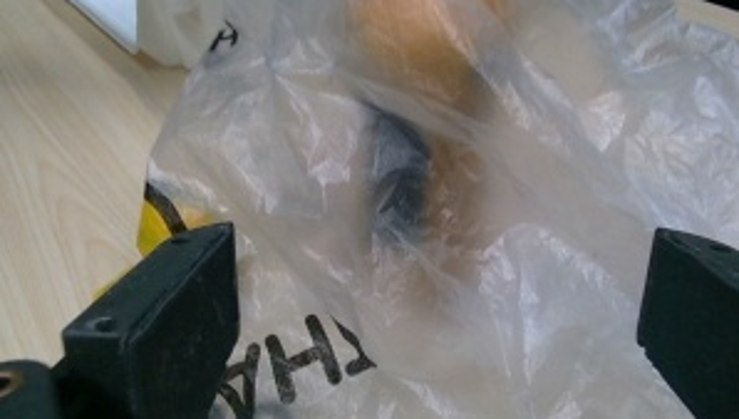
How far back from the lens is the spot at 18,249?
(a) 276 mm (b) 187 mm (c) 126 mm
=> a
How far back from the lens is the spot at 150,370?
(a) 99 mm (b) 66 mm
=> b
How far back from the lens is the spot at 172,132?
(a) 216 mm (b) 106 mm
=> a
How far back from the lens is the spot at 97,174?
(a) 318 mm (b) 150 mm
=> a
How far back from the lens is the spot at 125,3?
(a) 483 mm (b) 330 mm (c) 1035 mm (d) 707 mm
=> a
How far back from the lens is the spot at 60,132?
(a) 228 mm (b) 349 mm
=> b
